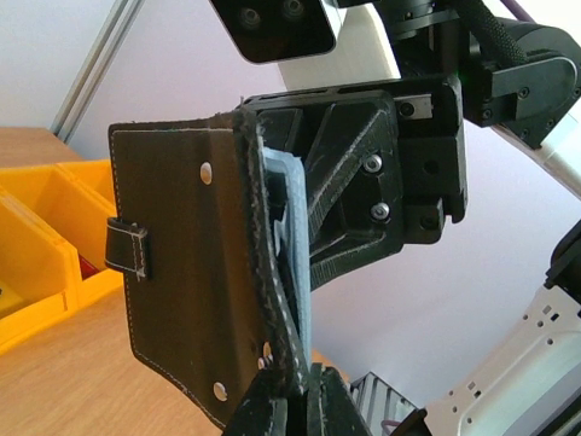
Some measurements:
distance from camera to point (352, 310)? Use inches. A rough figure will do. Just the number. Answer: 32
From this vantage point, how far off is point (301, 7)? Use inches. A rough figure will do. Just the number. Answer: 6
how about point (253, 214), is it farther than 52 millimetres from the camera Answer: yep
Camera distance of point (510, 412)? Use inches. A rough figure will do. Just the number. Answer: 17
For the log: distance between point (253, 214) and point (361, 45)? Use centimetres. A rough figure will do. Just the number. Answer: 12
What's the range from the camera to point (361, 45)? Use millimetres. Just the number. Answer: 184
